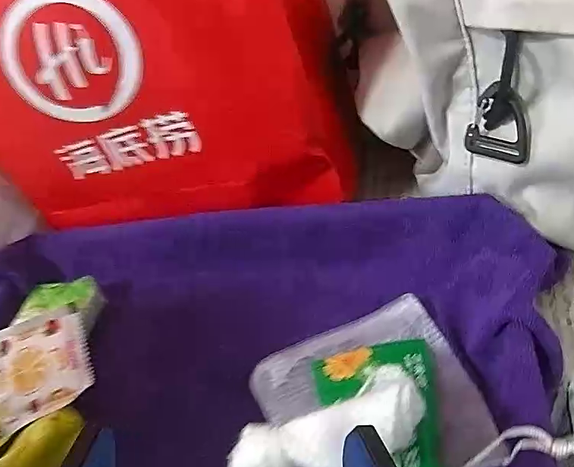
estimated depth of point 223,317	25.5 cm
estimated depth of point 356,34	26.8 cm
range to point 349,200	27.5 cm
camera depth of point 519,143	20.1 cm
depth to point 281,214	25.8 cm
